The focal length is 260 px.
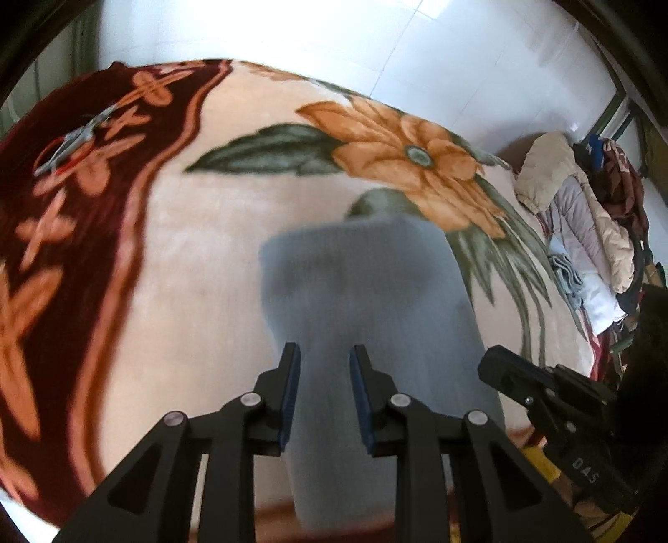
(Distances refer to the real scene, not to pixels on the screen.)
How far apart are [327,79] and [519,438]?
2.867 feet

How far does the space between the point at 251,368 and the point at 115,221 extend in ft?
0.618

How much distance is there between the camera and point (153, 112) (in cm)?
28.1

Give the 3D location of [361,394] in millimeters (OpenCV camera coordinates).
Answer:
(14, 39, 86)

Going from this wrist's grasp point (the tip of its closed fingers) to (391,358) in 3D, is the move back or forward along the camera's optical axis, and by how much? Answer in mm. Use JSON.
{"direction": "forward", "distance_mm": 25}

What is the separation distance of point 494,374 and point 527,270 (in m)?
0.364

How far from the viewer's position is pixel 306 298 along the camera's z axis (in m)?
0.158

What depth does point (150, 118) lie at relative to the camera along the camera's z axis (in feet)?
0.896

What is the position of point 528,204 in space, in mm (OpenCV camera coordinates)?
(613, -242, 554)

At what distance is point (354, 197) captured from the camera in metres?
0.289

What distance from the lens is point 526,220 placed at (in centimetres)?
53.8

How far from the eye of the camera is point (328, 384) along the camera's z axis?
0.136 meters

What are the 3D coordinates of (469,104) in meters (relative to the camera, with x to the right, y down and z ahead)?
(0.498, -0.622, 0.606)

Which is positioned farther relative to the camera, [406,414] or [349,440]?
[349,440]

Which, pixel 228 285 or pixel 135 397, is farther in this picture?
pixel 228 285

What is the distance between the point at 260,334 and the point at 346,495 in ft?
0.389

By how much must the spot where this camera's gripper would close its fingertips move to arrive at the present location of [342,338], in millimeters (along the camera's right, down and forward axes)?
(11, -3, 20)

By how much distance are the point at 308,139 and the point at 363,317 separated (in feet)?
1.071

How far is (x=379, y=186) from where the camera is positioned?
32.7cm

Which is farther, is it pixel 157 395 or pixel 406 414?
pixel 157 395

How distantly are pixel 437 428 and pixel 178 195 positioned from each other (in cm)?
27.1

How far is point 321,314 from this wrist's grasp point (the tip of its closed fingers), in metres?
0.030

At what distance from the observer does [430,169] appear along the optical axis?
45.7 centimetres

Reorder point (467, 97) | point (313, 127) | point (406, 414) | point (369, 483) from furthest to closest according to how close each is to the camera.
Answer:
point (467, 97) > point (313, 127) > point (369, 483) > point (406, 414)

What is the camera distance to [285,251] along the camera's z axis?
17.1cm

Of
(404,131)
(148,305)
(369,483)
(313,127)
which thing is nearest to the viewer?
(369,483)

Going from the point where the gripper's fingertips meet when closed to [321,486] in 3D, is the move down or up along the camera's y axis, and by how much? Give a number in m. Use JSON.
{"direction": "down", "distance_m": 0.072}
